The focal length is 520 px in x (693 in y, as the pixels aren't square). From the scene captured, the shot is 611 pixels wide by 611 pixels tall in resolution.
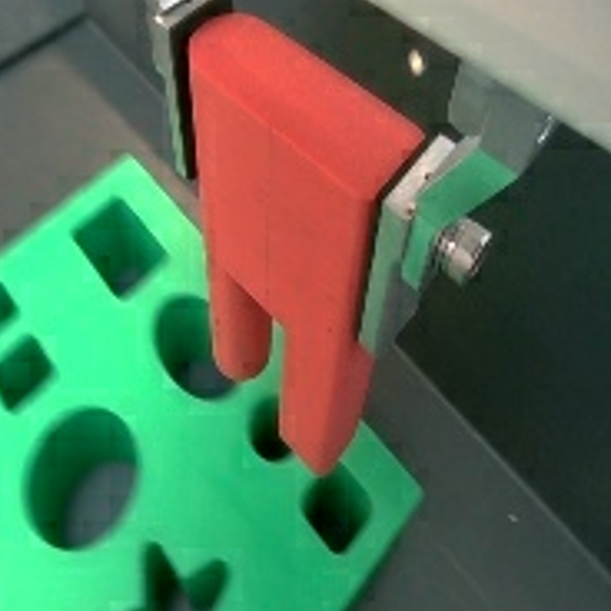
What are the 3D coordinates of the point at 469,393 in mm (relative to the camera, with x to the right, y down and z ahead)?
(95, 39, 310)

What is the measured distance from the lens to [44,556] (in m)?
0.22

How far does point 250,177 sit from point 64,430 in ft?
0.58

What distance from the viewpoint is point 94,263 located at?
0.32m

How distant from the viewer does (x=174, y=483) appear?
0.24 meters

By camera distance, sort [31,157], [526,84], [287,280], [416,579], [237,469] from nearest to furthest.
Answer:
[526,84], [287,280], [237,469], [416,579], [31,157]

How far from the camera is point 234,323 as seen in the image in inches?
7.08

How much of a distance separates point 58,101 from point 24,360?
0.23 metres

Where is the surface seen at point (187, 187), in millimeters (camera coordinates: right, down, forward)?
(-91, -68, 394)

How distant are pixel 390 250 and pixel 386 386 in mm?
218

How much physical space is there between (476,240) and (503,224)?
16.8 centimetres

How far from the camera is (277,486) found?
0.24 meters

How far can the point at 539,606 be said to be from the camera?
10.73 inches

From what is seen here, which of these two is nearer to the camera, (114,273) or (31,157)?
(114,273)

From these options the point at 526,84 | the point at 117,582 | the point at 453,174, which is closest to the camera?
the point at 526,84

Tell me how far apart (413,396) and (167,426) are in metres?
0.15

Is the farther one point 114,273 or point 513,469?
point 114,273

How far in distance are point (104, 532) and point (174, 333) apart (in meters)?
0.09

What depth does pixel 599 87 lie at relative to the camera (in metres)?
0.07

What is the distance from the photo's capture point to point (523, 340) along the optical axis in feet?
0.91

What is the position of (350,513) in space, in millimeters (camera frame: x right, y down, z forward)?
(22, 79, 262)

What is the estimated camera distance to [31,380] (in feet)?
0.92

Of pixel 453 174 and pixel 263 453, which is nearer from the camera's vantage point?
pixel 453 174
